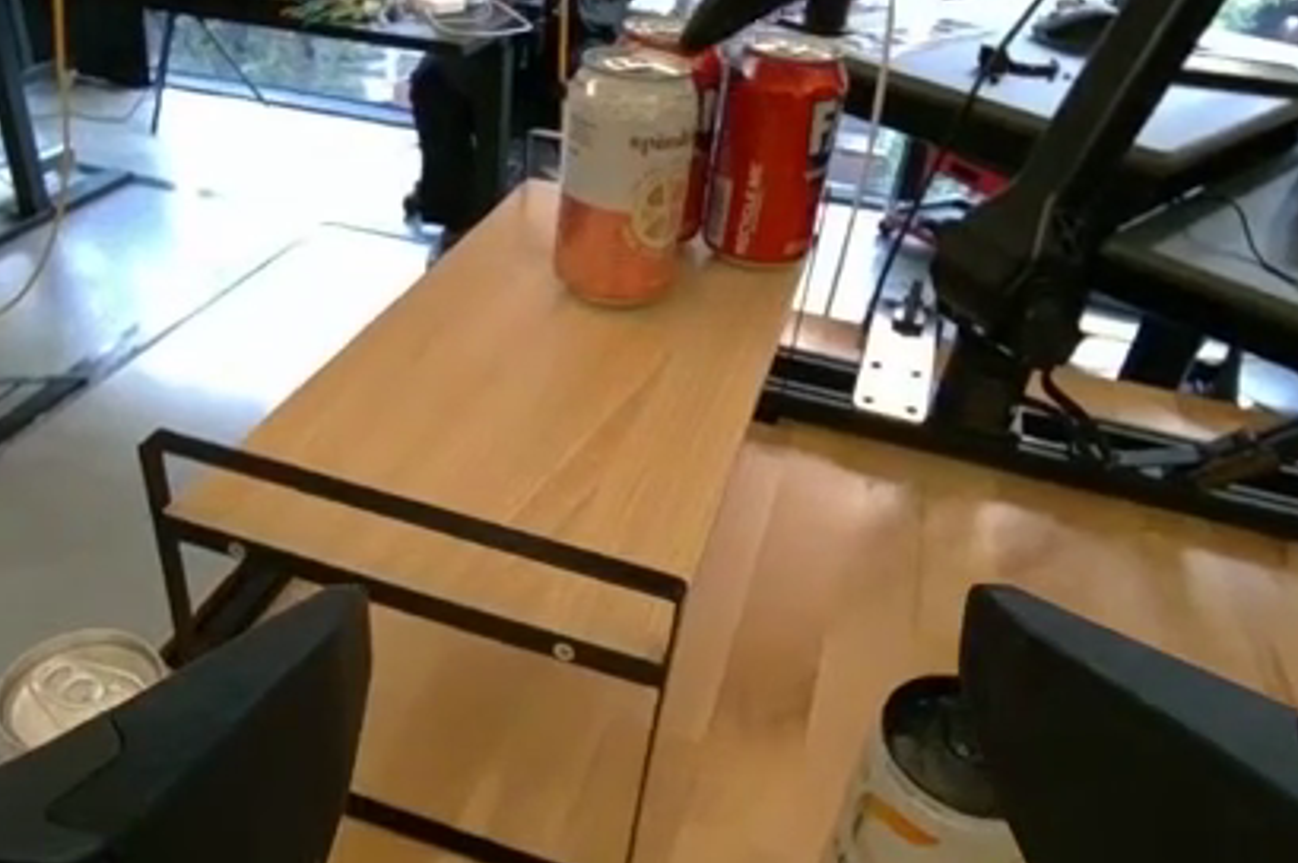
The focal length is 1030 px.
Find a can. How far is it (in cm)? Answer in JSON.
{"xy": [633, 106], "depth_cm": 50.5}
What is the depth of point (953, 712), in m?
0.32
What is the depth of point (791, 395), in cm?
74.2
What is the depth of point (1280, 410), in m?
0.80
